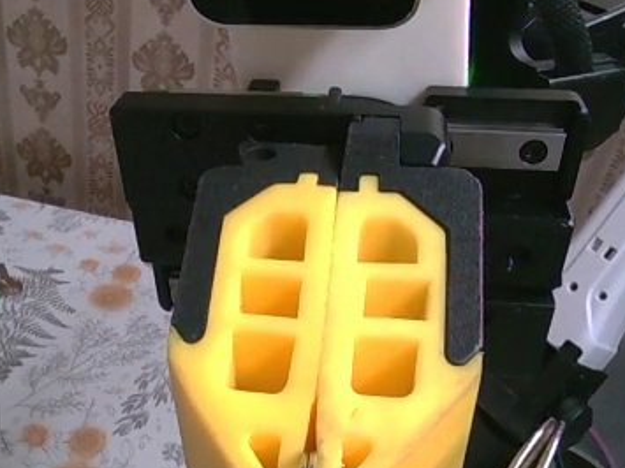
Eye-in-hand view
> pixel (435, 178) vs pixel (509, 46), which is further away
Pixel (509, 46).
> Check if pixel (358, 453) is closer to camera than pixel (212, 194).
Yes.
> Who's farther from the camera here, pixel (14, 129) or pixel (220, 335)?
Pixel (14, 129).
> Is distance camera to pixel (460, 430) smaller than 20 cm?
Yes.
